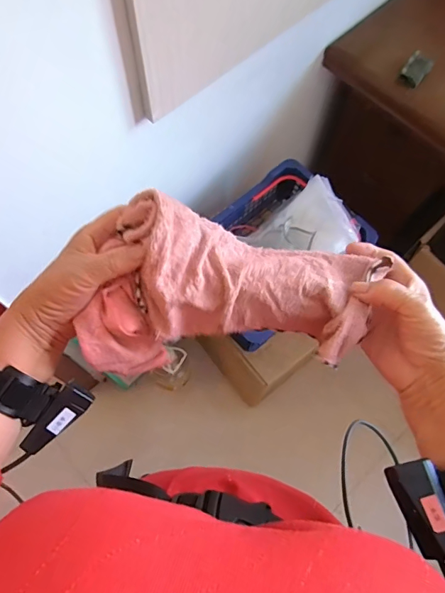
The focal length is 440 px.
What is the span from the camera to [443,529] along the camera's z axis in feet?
1.042

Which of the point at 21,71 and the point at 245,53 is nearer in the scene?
the point at 21,71

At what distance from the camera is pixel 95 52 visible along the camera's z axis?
577 millimetres

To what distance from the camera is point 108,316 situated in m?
0.370

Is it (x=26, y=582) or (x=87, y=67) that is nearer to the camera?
(x=26, y=582)

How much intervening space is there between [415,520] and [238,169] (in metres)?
0.863

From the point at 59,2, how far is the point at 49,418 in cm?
46.9

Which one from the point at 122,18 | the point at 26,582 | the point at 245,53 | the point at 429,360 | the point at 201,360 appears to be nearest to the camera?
the point at 26,582

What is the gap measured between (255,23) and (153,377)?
3.008ft

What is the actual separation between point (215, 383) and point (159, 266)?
120.1 cm

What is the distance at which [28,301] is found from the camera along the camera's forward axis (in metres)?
0.365

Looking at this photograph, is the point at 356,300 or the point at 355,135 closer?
the point at 356,300

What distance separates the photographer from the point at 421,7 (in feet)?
3.605

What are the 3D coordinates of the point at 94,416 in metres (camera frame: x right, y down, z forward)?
(-0.424, 0.400, 1.427)

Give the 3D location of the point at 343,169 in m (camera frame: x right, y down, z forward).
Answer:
(0.299, -0.314, 1.091)

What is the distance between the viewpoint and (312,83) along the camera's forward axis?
1.012 metres

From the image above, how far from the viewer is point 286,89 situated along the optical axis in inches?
37.64

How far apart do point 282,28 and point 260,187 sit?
0.298m

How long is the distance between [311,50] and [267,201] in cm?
31.9

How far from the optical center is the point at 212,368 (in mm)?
1501

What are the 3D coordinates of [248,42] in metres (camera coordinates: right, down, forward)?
(0.044, -0.428, 0.747)

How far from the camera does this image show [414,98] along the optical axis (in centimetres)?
89.5

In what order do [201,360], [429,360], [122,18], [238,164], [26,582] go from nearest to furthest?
[26,582], [429,360], [122,18], [238,164], [201,360]
